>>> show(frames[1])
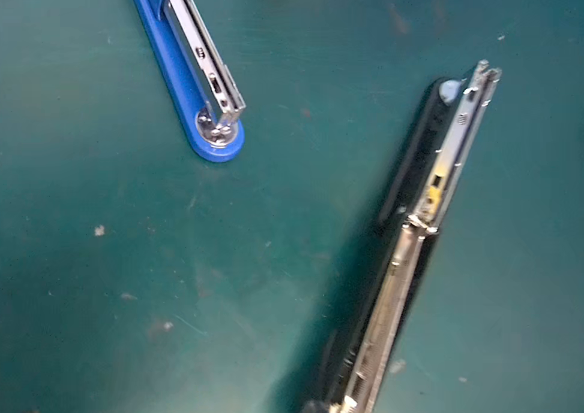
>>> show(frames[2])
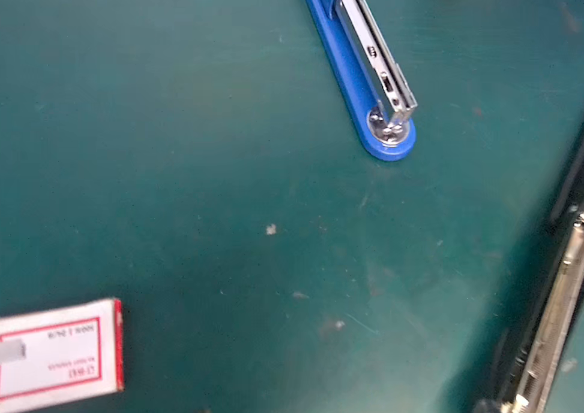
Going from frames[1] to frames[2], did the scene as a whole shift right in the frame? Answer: yes
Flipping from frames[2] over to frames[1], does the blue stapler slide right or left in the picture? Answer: left
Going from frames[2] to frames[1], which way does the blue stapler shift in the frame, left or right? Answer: left
